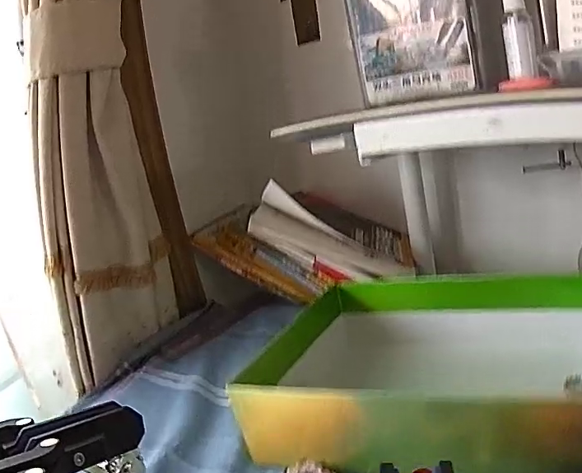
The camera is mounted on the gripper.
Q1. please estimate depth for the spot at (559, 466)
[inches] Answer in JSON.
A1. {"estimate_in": 9.7}

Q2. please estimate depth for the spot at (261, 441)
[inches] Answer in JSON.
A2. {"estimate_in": 14.2}

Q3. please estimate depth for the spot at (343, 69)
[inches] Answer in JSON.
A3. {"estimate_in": 28.6}

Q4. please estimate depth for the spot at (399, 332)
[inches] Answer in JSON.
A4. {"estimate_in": 19.1}

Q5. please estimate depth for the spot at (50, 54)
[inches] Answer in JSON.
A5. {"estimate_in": 20.5}

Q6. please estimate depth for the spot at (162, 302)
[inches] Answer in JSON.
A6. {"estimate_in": 26.4}

